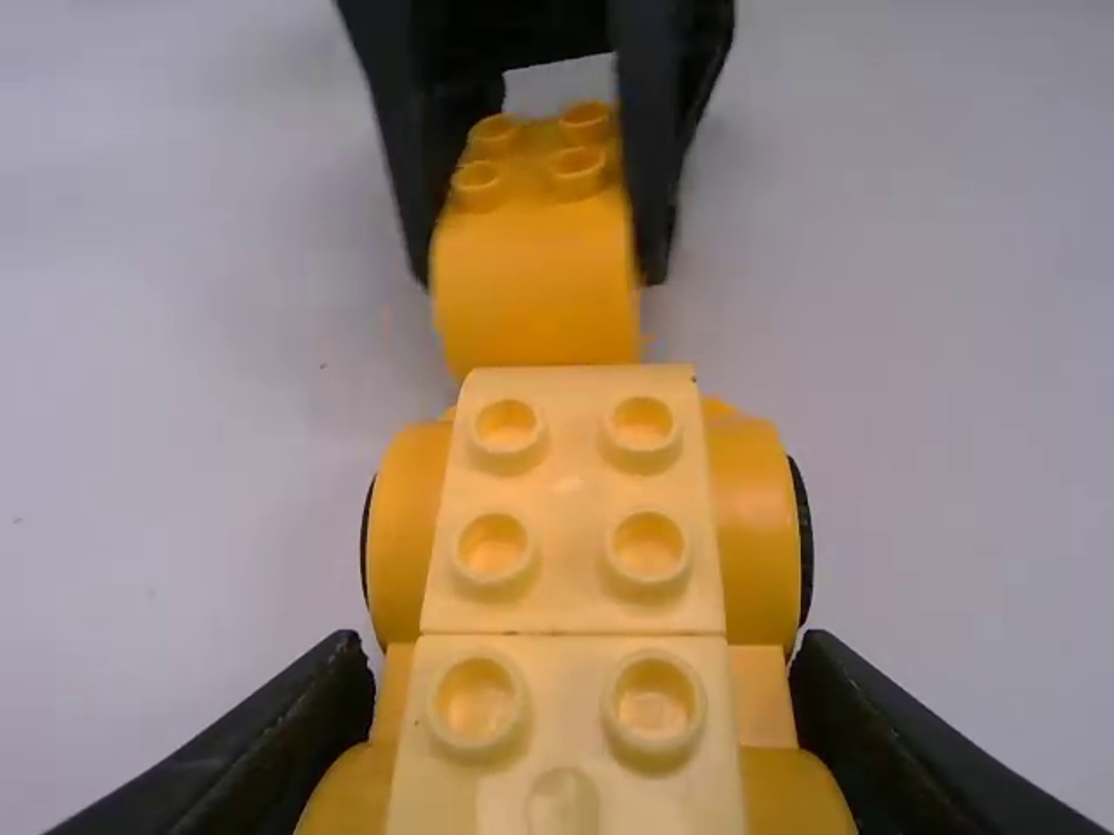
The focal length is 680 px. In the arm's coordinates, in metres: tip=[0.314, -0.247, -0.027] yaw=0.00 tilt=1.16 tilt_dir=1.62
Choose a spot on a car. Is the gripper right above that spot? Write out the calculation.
Car: pixel (571, 524)
Where the gripper would land: (575, 670)
Offset right in the picture: about 0.003 m
Offset up in the picture: about 0.007 m
Picture right, in the arm's axes = (cos(yaw), sin(yaw)) = (cos(0.00), sin(0.00)) = (1.000, 0.000)
Picture up, in the arm's axes = (-sin(yaw), cos(yaw)) = (0.000, 1.000)
Move = offset right * picture right + offset up * picture up = 0.003 * (1.000, 0.000) + 0.007 * (0.000, 1.000) = (0.003, 0.007) m
Goal = tip + move = (0.314, -0.247) + (0.003, 0.007) = (0.317, -0.240) m
Length of the move = sqrt(0.003^2 + 0.007^2) = 0.008 m
Lined up (within 0.02 m)? 0.008 < 0.02, so yes
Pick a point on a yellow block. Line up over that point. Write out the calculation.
Yellow block: pixel (535, 313)
Where the gripper would land: (575, 670)
Offset right in the picture: about -0.003 m
Offset up in the picture: about 0.050 m
Picture right, in the arm's axes = (cos(yaw), sin(yaw)) = (cos(0.00), sin(0.00)) = (1.000, 0.000)
Picture up, in the arm's axes = (-sin(yaw), cos(yaw)) = (0.000, 1.000)
Move = offset right * picture right + offset up * picture up = -0.003 * (1.000, 0.000) + 0.050 * (0.000, 1.000) = (-0.003, 0.050) m
Goal = tip + move = (0.314, -0.247) + (-0.003, 0.050) = (0.311, -0.197) m
Length of the move = sqrt((-0.003)^2 + 0.050^2) = 0.050 m
Already lined up (within 0.02 m)? 0.050 >= 0.02, so no
